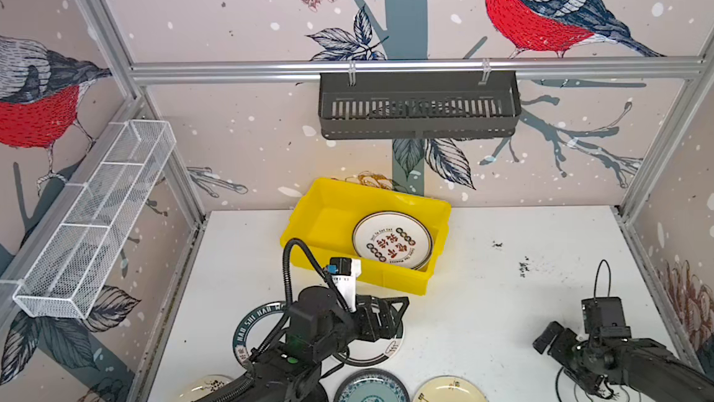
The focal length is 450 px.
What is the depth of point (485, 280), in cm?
110.6
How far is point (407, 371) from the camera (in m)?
0.942
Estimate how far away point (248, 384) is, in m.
0.565
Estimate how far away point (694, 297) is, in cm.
101.3
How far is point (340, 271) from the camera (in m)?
0.751
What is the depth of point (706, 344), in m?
0.975
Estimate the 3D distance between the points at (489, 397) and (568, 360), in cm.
17.7
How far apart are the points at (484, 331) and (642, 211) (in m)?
0.623
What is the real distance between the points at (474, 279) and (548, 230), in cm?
28.1
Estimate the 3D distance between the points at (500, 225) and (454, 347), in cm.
39.9
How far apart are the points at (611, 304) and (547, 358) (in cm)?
25.4
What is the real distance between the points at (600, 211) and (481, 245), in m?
0.365
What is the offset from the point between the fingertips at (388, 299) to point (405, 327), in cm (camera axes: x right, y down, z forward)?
3.7, 7.9, 15.9
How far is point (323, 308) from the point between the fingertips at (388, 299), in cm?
21.2
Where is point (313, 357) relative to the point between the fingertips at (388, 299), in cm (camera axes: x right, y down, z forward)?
-11.1, 6.8, -17.5
